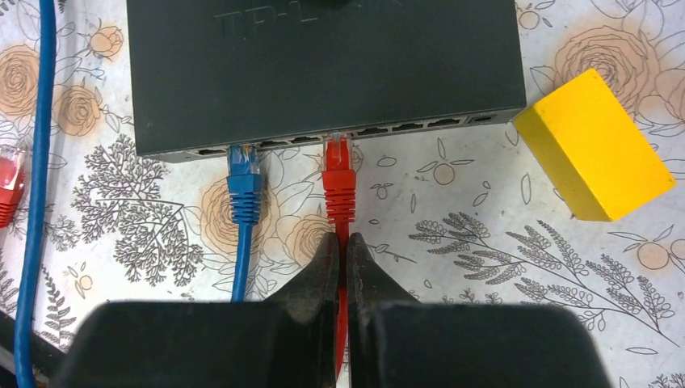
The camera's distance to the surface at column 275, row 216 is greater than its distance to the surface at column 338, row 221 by 26 mm.
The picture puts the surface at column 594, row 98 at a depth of 123 mm.
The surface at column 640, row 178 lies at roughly 120 mm from the camera.
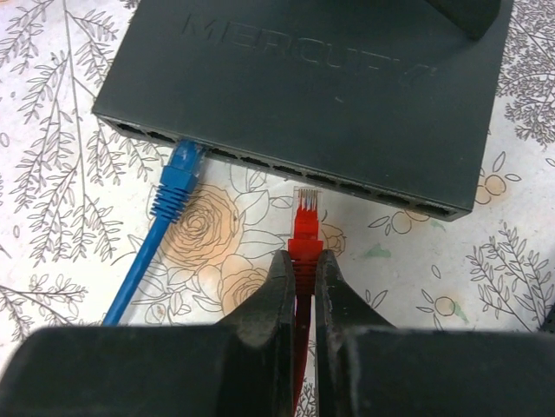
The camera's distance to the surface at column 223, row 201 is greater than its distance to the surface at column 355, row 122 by 24 mm.
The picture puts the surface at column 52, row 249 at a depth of 176 mm.
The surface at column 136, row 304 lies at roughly 166 mm from the camera.
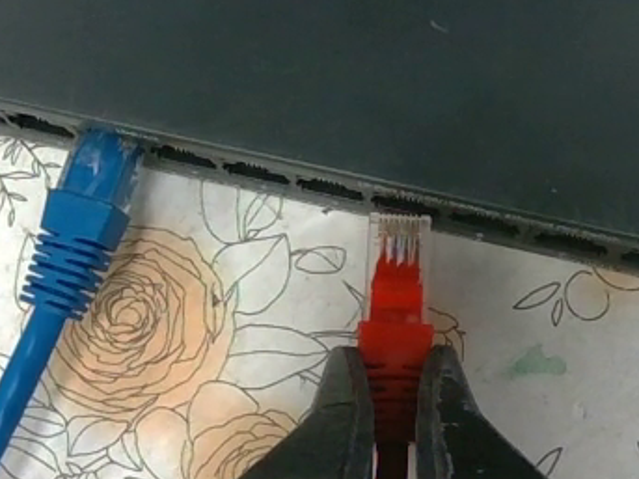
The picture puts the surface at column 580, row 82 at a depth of 141 mm.
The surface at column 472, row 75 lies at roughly 143 mm from the camera.
